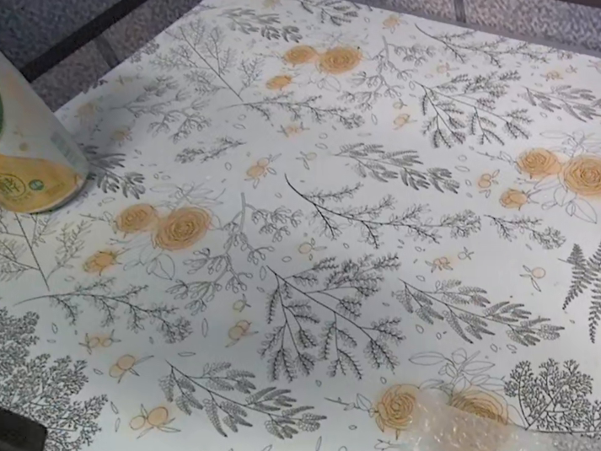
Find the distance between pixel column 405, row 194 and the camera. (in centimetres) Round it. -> The camera is 41 cm from pixel column 405, row 194.
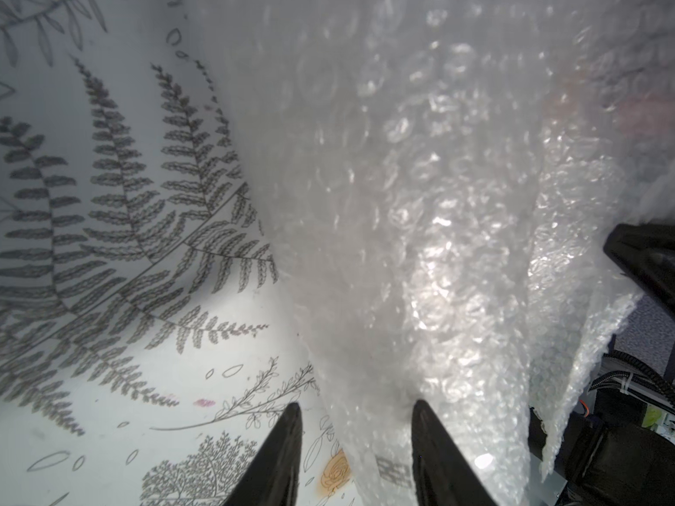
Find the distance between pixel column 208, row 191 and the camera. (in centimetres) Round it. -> The camera is 11 cm from pixel column 208, row 191.
